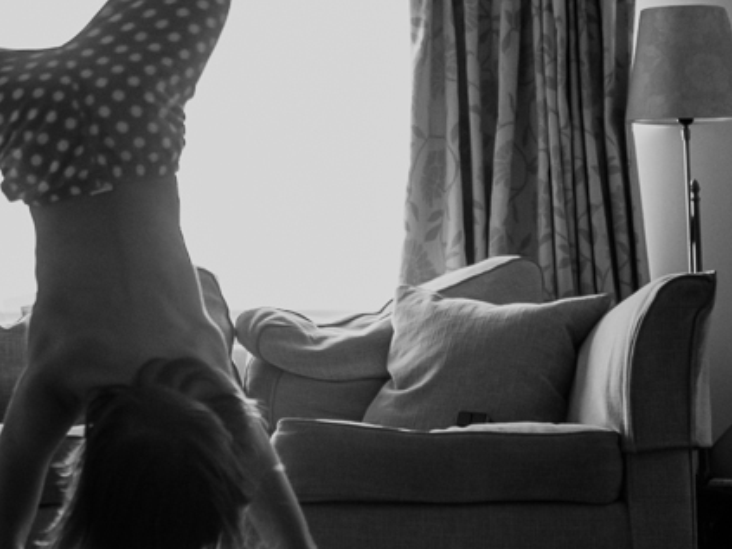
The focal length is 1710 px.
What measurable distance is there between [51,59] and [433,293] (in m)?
1.97

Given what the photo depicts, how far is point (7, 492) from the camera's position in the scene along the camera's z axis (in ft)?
6.71

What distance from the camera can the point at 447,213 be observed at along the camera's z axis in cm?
453

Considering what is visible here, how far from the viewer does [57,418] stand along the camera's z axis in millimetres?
2037

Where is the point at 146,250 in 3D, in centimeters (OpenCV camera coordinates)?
(-26, -3, 204)

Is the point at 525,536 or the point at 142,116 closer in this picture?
the point at 142,116

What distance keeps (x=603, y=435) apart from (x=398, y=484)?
388mm

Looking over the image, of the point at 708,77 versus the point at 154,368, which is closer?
the point at 154,368

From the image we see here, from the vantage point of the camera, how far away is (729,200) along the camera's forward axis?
4832mm

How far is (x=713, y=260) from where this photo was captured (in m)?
4.80

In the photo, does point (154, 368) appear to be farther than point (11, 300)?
No

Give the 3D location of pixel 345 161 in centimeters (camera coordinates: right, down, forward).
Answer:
(-6, -32, 480)

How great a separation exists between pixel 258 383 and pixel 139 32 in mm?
1859

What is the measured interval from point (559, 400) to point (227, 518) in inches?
76.9

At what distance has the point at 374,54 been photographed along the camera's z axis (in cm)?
487

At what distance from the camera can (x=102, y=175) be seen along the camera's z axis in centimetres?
204

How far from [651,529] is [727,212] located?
6.03 feet

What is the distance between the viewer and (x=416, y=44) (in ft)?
15.1

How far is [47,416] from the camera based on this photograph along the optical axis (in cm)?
203

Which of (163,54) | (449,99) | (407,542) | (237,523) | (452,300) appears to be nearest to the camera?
(237,523)

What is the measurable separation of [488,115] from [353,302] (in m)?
0.63

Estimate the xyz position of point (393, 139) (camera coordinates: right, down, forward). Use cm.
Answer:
(8, -38, 482)

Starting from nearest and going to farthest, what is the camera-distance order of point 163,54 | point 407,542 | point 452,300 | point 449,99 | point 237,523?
1. point 237,523
2. point 163,54
3. point 407,542
4. point 452,300
5. point 449,99
